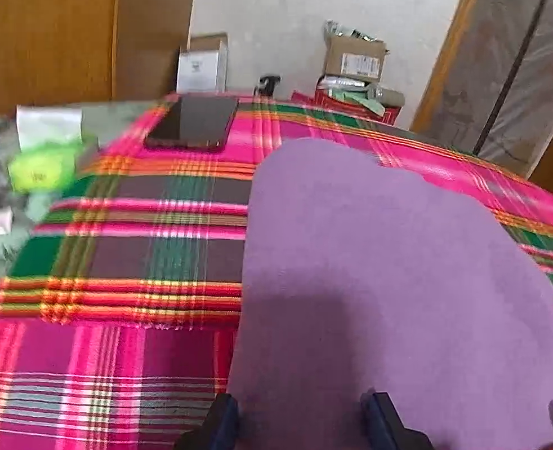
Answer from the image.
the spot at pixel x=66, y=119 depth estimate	437 millimeters
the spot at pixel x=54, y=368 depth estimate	135 millimeters
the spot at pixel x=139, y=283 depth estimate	184 millimeters
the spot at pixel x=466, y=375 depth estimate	130 millimeters
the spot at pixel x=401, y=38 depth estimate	1152 millimeters
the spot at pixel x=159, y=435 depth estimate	120 millimeters
